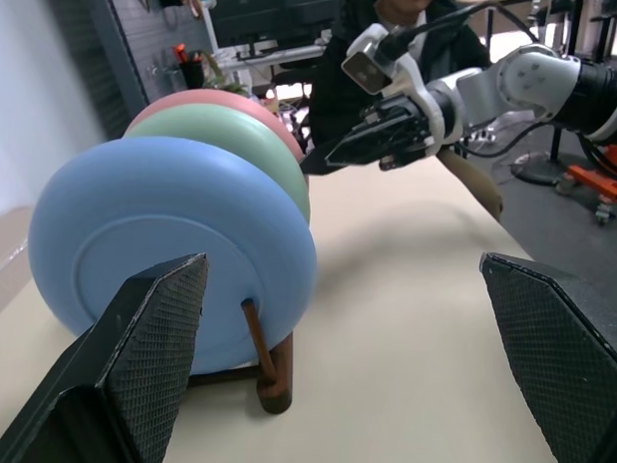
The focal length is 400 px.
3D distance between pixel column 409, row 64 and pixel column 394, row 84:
2.1cm
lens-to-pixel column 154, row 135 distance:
31.9cm
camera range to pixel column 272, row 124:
34.9cm
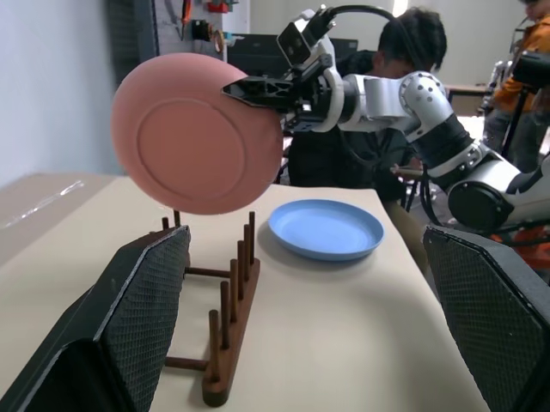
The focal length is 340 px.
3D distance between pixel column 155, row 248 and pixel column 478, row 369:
7.8cm
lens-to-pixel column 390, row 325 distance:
38.5cm
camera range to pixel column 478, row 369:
7.5cm
